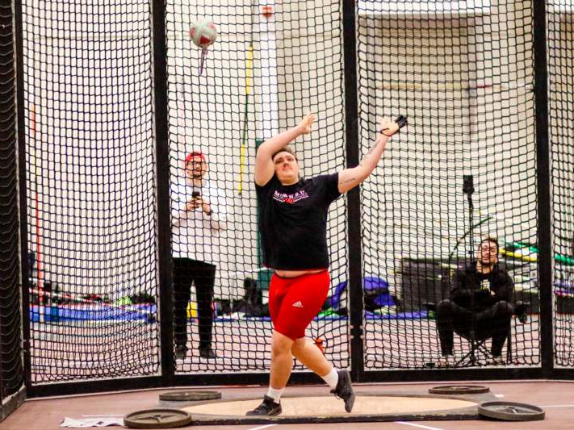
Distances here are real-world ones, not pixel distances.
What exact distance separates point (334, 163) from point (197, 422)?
1573cm

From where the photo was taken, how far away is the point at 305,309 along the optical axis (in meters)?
12.6

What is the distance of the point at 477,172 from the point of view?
1194 inches

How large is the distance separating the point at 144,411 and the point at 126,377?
2990mm

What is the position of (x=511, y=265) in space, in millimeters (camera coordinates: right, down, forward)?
(2880, 642, 25977)

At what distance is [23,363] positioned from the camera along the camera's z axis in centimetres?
1492

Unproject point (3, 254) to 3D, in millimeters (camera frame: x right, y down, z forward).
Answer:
(-1982, 277, 14169)

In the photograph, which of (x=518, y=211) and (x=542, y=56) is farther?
(x=518, y=211)

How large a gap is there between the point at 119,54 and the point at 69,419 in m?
14.1

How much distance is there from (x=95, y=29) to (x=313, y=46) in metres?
4.06

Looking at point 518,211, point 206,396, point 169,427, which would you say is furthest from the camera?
point 518,211

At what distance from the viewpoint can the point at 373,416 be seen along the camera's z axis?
12546 mm

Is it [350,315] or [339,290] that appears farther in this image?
[339,290]

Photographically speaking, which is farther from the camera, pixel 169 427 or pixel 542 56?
pixel 542 56

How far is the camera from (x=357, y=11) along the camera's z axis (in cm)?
1612

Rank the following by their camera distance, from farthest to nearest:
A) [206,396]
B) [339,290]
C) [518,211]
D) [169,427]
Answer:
1. [518,211]
2. [339,290]
3. [206,396]
4. [169,427]

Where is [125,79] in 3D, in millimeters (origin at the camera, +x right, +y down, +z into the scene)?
(-2032, -1707, 25490)

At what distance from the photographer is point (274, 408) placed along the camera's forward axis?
12.8 m

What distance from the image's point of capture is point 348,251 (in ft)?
52.4

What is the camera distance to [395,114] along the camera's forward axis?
28777 mm

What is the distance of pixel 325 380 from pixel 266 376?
286 centimetres

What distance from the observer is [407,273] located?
24293 millimetres

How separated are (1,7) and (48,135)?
1472mm
